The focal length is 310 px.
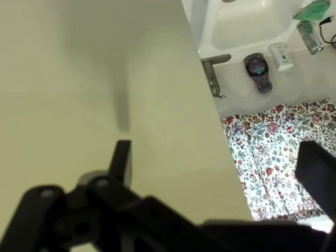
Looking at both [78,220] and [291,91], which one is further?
[291,91]

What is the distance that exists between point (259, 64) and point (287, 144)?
46.7cm

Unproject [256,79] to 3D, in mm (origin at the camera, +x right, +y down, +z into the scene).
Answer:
(502, -265, 1778)

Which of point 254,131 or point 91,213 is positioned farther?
point 254,131

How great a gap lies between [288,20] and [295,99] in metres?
0.45

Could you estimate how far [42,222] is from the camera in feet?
0.30

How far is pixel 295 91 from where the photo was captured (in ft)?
5.87

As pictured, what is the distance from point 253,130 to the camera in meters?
1.72

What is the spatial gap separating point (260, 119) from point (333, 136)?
40.0 cm

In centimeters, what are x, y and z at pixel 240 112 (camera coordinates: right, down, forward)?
(40.0, -7.7, 173.5)

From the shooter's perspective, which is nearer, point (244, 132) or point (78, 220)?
point (78, 220)

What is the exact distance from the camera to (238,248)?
0.09 m

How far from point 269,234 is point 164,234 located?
32 millimetres

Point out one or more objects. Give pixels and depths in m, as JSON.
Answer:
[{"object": "floral fabric curtain", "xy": [275, 150], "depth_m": 1.701}]

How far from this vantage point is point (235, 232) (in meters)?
0.09

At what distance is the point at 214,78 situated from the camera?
5.133 ft

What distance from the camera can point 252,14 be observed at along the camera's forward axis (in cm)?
148.8

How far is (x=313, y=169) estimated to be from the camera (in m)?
0.15
